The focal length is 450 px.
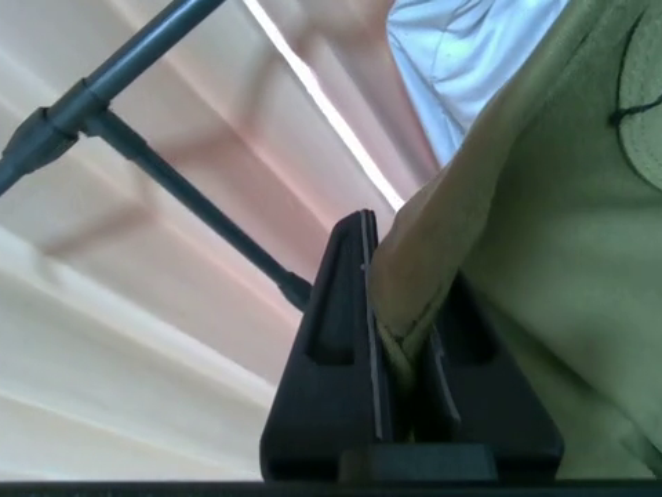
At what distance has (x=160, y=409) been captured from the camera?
0.861 meters

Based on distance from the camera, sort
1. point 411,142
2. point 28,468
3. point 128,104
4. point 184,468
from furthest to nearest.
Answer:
point 184,468, point 28,468, point 411,142, point 128,104

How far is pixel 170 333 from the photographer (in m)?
0.731

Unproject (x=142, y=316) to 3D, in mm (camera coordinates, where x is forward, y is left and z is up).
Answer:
(685, 278, -101)

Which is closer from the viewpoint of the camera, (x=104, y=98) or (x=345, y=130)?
(x=104, y=98)

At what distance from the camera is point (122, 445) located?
34.21 inches

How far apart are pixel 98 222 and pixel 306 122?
12.04 inches

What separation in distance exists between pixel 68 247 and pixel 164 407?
0.406m

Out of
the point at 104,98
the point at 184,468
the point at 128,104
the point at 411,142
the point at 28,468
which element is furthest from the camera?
the point at 184,468

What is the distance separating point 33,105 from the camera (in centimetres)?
50.1

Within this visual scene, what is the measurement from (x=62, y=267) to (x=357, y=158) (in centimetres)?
41.5

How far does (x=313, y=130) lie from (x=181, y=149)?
17.1 cm

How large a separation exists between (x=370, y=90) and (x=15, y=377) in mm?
665

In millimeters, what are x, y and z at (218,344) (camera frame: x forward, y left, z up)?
(776, 189, -161)

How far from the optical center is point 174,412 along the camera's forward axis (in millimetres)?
881

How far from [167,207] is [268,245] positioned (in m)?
0.156

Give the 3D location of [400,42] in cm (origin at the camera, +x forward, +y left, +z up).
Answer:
(54.7, -8.5, 25.1)

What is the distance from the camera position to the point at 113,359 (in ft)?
2.545

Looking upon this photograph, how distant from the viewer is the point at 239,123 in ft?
2.058

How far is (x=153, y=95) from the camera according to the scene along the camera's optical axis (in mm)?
552

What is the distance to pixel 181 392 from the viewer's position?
2.887ft

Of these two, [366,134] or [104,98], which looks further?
[366,134]

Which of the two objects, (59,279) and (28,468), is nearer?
(59,279)
